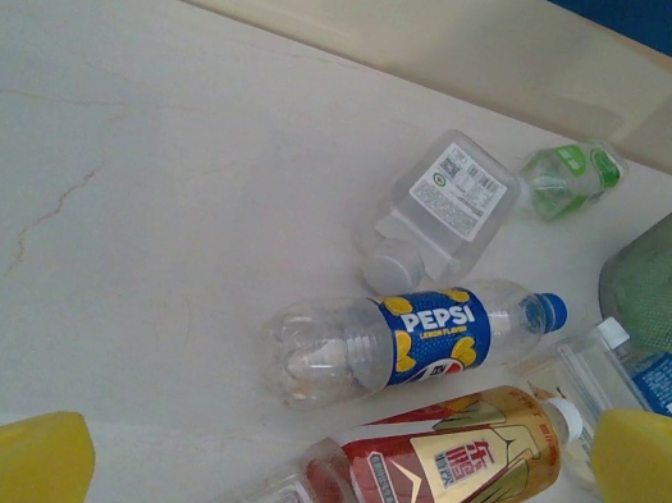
Input: Depth estimate for point <21, 145>, please. (Unit: centimeters) Tell me briefly.
Output: Somewhere near 33.0 centimeters.
Input: which one closer to camera, point <531, 423> or point <5, 480>? Answer in a sentence.
Output: I'd say point <5, 480>.
Input: Roughly how much farther back than point <494, 465> is point <163, 193>, in centimeters? Tell me briefly.
Output: 8.7 centimeters behind.
